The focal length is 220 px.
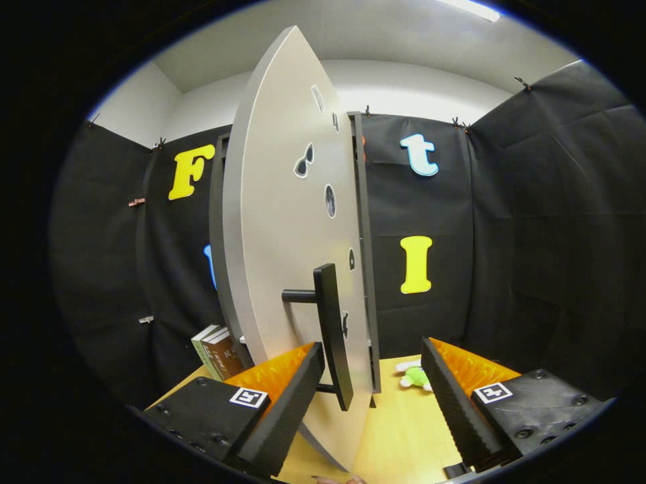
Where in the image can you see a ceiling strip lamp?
(470, 8)

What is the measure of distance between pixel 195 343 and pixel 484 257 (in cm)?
128.3

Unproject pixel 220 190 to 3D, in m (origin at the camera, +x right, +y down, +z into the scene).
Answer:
(-0.275, -0.153, 0.524)

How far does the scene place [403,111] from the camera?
95.2 cm

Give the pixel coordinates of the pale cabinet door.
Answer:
[284,221]

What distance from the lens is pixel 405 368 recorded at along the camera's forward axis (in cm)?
64.6

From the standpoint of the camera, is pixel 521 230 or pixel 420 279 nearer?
pixel 521 230

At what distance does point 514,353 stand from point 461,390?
1023mm

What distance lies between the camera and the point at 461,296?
0.920m

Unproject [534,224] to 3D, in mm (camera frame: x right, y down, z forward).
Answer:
(785, -93, 545)

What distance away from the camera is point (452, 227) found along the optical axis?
36.41 inches

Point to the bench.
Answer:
(405, 423)

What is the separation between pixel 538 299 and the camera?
50.4 centimetres

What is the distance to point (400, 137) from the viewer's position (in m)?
0.936

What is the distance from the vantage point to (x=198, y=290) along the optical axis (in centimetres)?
91.6

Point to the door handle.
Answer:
[332,333]

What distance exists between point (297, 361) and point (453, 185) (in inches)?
43.64

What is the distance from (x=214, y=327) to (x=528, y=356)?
1.274 m

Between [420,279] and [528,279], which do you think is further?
[420,279]

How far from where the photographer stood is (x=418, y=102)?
3.093ft
